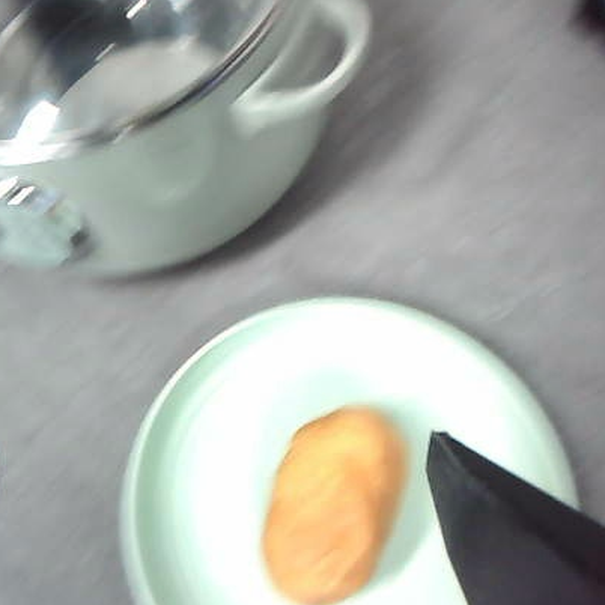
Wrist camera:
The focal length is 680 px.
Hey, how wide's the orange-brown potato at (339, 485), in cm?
5.1 centimetres
